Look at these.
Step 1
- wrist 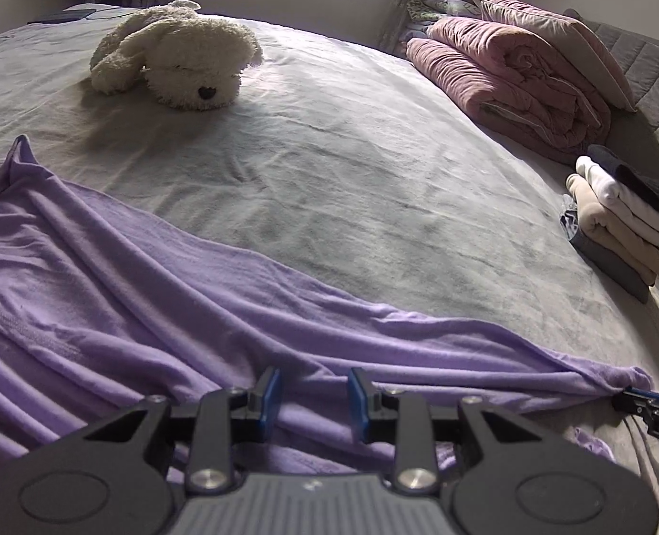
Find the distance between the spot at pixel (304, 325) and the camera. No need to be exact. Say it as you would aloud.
One hundred eighty-eight millimetres
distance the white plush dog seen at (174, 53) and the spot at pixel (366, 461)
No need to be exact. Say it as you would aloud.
Four hundred seventeen millimetres
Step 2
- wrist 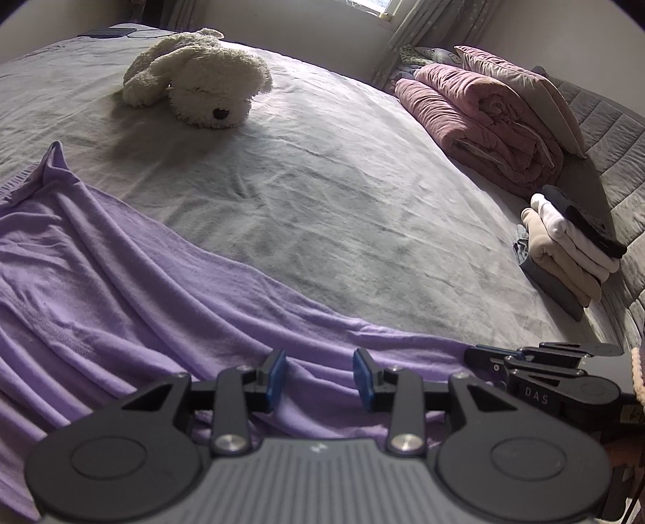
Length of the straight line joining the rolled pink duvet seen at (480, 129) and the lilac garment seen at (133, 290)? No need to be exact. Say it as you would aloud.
Nine hundred fifty-two millimetres
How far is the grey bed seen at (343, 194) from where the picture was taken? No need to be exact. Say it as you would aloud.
Three hundred forty-five millimetres
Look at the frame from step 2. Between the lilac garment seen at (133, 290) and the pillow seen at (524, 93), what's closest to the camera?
The lilac garment
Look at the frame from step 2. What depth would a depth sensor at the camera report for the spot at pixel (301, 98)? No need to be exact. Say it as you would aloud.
Five hundred eighty millimetres
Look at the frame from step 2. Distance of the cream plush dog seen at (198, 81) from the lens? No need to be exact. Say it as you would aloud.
Two hundred ninety-five millimetres
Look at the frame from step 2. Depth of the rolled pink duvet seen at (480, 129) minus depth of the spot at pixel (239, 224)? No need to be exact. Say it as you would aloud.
Four hundred eighty-five millimetres
